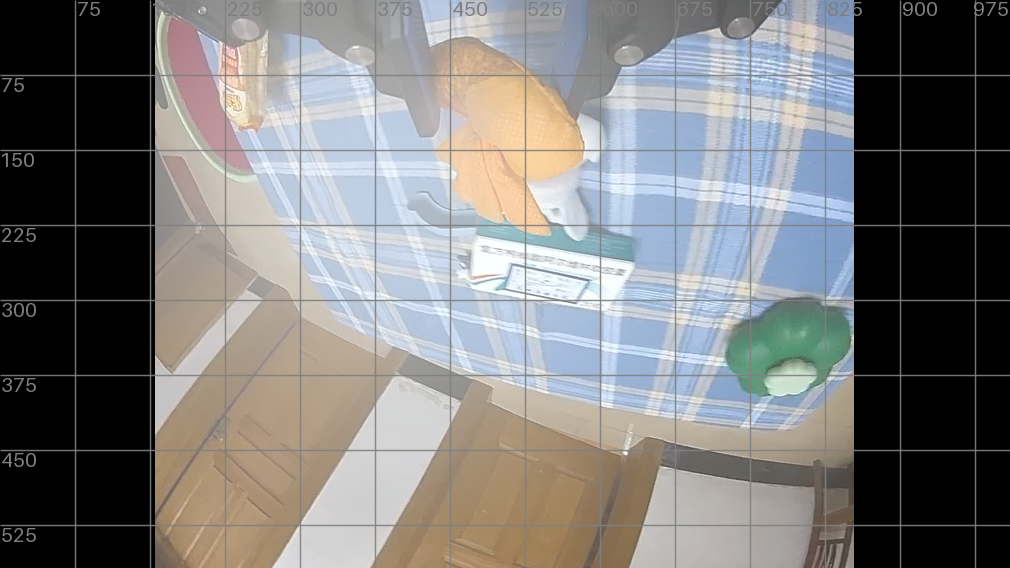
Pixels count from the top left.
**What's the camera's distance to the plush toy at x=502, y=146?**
106 millimetres

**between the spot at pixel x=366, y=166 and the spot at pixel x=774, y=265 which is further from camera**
the spot at pixel x=366, y=166

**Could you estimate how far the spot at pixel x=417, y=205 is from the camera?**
245 millimetres

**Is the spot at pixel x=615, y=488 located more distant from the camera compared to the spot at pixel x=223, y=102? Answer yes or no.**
yes

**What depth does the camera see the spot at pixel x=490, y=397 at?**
1871 millimetres

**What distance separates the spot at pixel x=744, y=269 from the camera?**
199 millimetres

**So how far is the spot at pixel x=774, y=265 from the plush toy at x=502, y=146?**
182 millimetres

